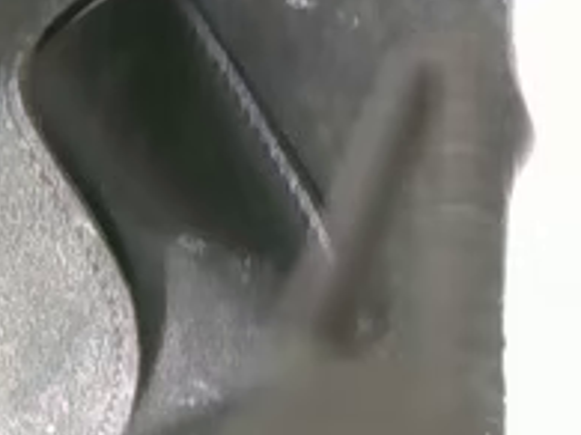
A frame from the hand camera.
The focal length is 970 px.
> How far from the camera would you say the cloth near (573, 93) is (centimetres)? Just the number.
11.1
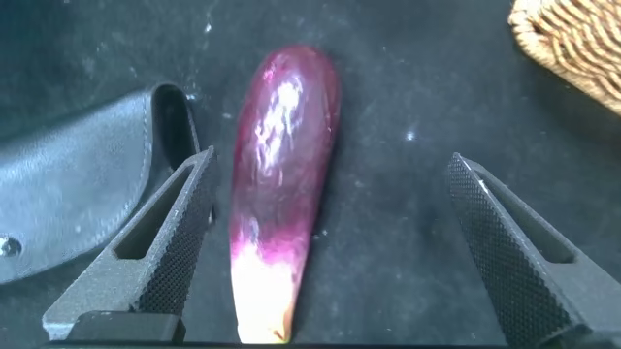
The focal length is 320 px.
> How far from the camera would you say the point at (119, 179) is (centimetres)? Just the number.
13.7
